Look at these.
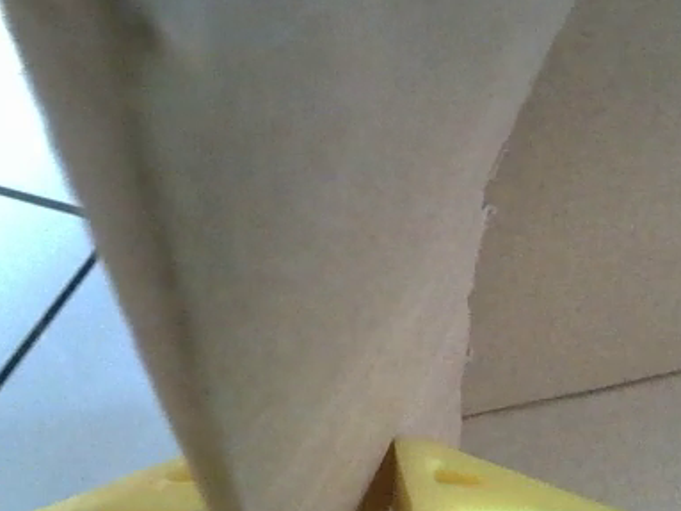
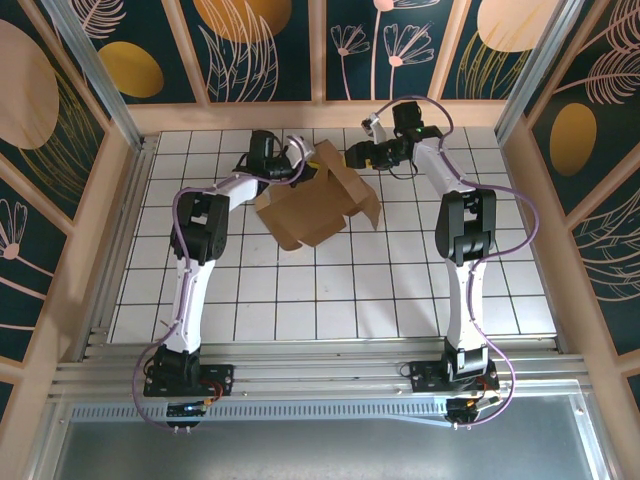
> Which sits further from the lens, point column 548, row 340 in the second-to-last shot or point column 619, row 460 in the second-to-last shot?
point column 619, row 460 in the second-to-last shot
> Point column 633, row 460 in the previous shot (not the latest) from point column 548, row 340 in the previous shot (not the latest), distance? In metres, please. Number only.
0.045
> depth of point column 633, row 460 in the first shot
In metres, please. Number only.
0.164
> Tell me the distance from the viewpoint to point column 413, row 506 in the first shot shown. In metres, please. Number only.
0.073
